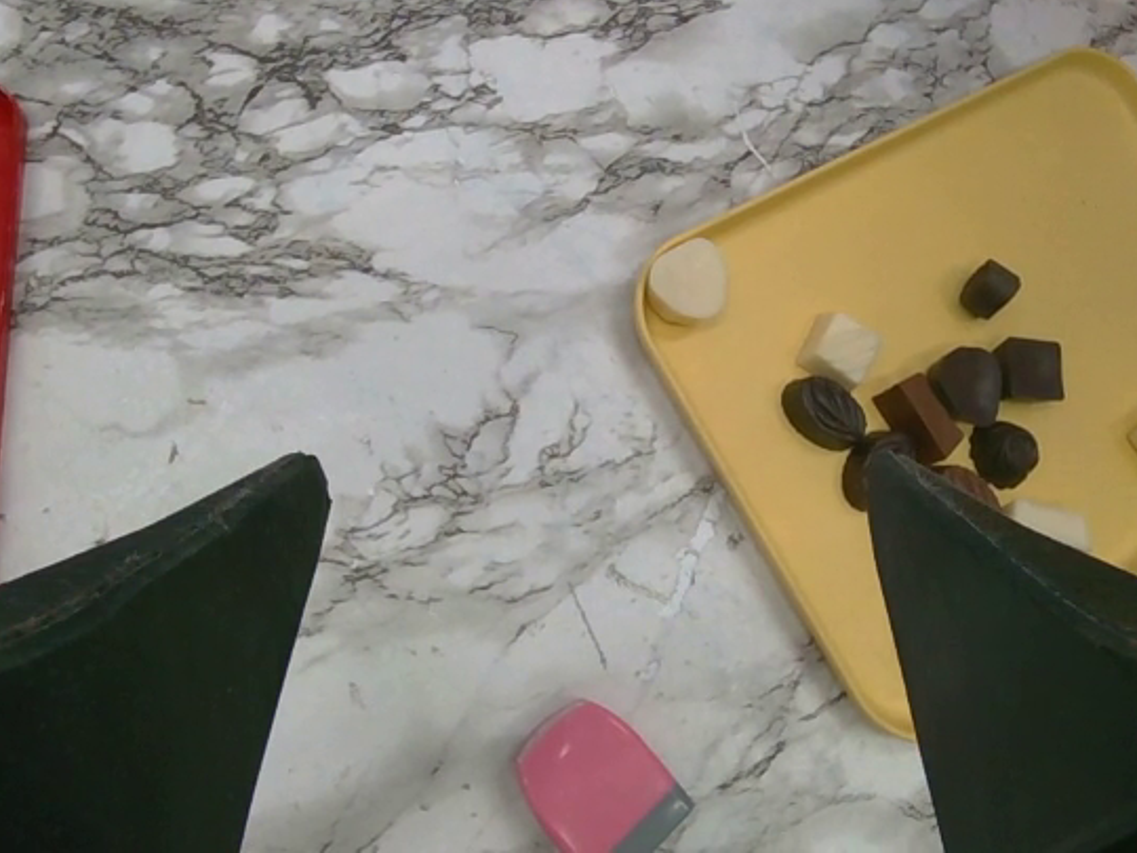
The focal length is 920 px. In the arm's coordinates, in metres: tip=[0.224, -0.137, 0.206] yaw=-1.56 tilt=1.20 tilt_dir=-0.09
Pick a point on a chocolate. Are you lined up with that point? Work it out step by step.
Chocolate: at (824, 411)
Going straight down, the gripper lands at: (482, 577)
Gap right in the picture ≈ 0.130 m
Gap up in the picture ≈ 0.065 m
Picture right, in the arm's axes = (cos(yaw), sin(yaw)) = (cos(-1.56), sin(-1.56)) = (0.011, -1.000)
Picture up, in the arm's axes = (-sin(yaw), cos(yaw)) = (1.000, 0.011)
Move = gap right × picture right + gap up × picture up = 0.130 × (0.011, -1.000) + 0.065 × (1.000, 0.011) = (0.066, -0.129) m
Goal = tip + move = (0.224, -0.137) + (0.066, -0.129) = (0.290, -0.266) m
Length of the move = √(0.066² + (-0.129)²) = 0.145 m
Lined up (within 0.02 m)? 0.145 ≥ 0.02, so no
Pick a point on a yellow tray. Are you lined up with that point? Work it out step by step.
Yellow tray: at (1047, 180)
Going straight down, the gripper lands at: (482, 577)
Gap right in the picture ≈ 0.261 m
Gap up in the picture ≈ 0.191 m
Picture right, in the arm's axes = (cos(yaw), sin(yaw)) = (cos(-1.56), sin(-1.56)) = (0.011, -1.000)
Picture up, in the arm's axes = (-sin(yaw), cos(yaw)) = (1.000, 0.011)
Move = gap right × picture right + gap up × picture up = 0.261 × (0.011, -1.000) + 0.191 × (1.000, 0.011) = (0.194, -0.259) m
Goal = tip + move = (0.224, -0.137) + (0.194, -0.259) = (0.418, -0.396) m
Length of the move = √(0.194² + (-0.259)²) = 0.324 m
Lined up (within 0.02 m)? 0.324 ≥ 0.02, so no
